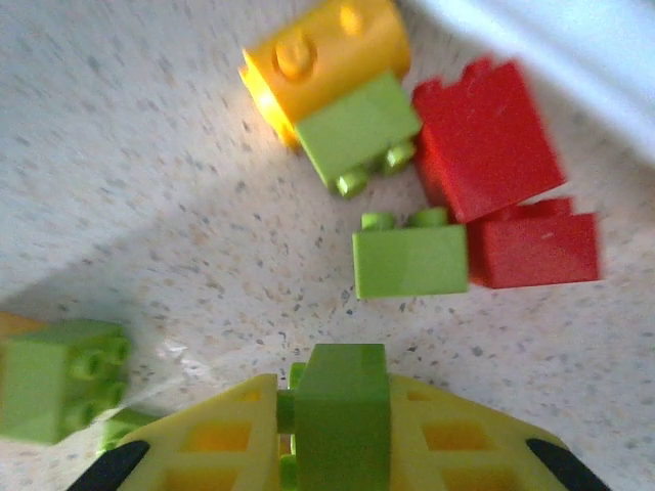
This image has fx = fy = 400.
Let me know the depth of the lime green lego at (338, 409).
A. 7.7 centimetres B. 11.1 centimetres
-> A
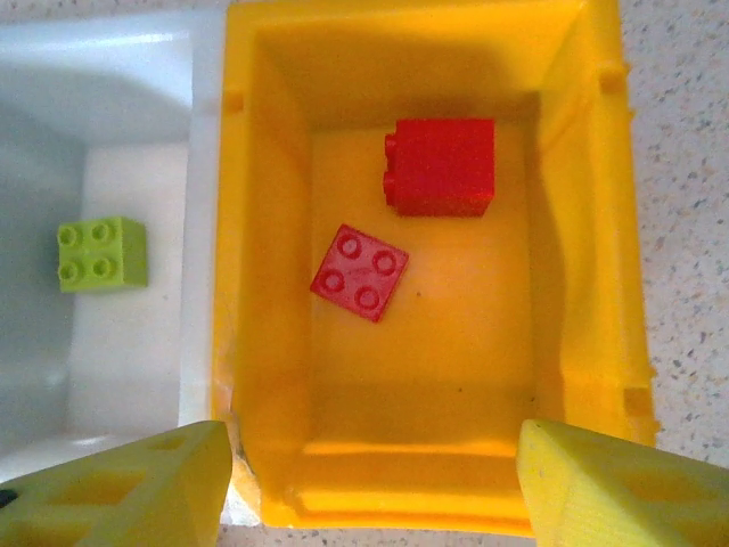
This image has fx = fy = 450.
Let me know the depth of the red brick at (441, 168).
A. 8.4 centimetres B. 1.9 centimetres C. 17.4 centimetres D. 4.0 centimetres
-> C
